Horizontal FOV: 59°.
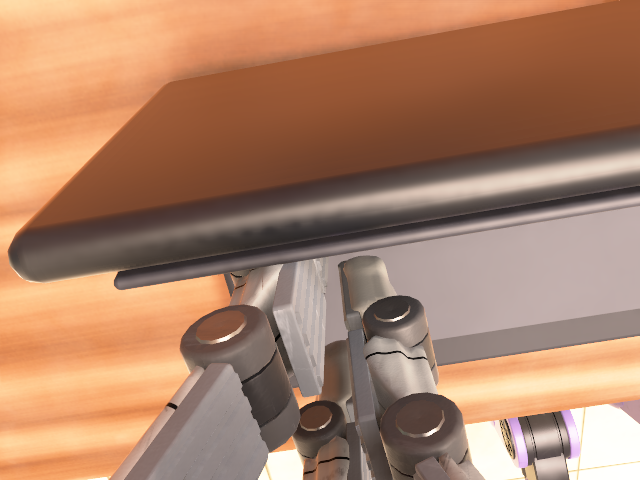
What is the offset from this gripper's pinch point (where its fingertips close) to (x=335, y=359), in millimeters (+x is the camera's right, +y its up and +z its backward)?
(-3, -13, -13)

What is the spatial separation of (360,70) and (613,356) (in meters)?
0.260

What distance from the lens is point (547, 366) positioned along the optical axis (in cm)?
34.2

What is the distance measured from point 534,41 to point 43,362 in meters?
0.303

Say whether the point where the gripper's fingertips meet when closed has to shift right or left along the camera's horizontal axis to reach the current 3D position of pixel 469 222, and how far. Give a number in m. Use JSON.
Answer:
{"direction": "right", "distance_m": 0.021}

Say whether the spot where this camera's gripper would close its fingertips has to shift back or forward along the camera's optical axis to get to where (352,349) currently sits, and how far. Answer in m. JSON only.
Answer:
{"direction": "back", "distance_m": 0.028}

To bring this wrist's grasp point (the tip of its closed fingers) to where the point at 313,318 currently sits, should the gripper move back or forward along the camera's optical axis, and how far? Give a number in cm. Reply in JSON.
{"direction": "back", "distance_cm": 4.3}

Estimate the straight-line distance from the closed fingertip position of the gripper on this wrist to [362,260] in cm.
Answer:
1.8

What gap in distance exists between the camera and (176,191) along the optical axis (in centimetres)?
11.3

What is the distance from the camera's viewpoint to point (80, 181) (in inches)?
5.09

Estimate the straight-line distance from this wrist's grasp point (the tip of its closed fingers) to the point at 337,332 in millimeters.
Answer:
152

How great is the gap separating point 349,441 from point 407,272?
15.5cm

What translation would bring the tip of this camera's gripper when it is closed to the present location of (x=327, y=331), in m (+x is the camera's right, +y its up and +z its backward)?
(-0.003, -0.027, -0.149)

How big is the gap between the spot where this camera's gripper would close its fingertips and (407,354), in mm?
31

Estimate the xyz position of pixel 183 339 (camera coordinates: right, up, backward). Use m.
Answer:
(-0.022, -0.016, -0.091)

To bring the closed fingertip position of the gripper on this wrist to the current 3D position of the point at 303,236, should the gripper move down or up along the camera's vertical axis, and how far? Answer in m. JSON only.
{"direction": "up", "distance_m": 0.023}

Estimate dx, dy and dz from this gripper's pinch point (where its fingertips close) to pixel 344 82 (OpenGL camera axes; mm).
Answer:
(0, 71, -20)

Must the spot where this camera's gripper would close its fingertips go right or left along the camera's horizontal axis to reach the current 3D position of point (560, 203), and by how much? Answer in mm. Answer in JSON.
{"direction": "right", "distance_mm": 38}

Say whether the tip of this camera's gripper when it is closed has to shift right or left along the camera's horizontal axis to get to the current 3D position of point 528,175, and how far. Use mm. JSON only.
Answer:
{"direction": "right", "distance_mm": 30}

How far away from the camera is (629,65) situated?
0.137 meters
